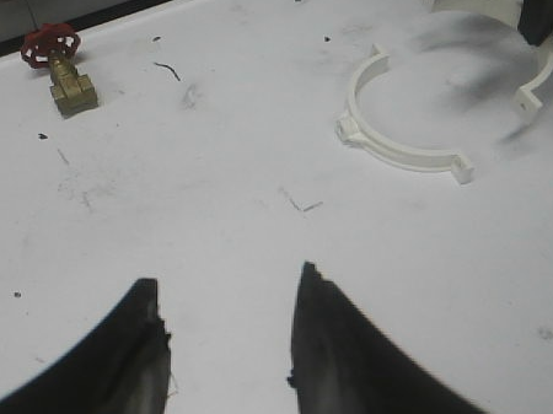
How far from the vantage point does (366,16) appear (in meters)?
0.580

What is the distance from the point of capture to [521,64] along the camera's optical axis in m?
0.544

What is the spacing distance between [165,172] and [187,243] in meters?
0.068

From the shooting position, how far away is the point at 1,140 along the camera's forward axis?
18.95 inches

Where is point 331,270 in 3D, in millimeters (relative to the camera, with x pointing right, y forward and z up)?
(38, 424, -44)

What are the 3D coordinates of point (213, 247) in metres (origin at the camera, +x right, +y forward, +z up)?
(-0.045, 0.431, -0.029)

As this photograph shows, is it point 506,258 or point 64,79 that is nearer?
point 506,258

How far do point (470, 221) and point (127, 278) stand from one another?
249 millimetres

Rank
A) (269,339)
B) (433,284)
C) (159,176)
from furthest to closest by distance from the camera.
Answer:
(159,176) > (433,284) > (269,339)

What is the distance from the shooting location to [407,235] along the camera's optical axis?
17.36 inches

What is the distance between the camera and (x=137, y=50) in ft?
1.790

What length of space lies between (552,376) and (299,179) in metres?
0.210

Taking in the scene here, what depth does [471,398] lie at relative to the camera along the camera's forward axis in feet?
1.225

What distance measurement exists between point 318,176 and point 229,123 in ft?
0.297

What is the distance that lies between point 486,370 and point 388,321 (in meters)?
0.063

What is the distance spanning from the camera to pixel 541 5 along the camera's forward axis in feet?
1.413

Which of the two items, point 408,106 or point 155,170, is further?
point 408,106

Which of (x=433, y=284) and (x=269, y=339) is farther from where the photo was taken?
(x=433, y=284)

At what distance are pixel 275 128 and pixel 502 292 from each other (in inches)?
8.23

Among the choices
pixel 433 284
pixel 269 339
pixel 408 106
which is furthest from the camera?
pixel 408 106

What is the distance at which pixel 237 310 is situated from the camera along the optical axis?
1.328 feet

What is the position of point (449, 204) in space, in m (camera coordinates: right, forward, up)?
(0.127, 0.457, 0.002)

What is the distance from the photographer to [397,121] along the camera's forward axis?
1.652 ft
